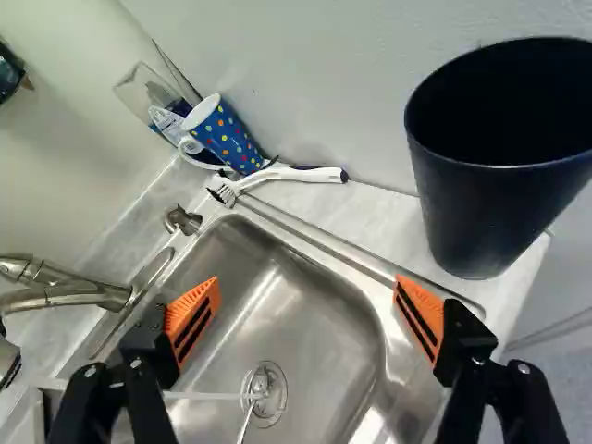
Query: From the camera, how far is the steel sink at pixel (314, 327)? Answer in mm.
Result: 466
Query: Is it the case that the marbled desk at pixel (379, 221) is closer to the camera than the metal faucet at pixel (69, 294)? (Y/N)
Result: Y.
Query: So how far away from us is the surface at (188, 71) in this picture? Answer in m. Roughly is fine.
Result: 0.39
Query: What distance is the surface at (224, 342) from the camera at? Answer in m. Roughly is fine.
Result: 0.54
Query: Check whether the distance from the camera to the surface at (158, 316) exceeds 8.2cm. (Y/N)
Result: Y.
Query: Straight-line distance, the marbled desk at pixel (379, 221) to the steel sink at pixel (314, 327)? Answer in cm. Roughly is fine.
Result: 29
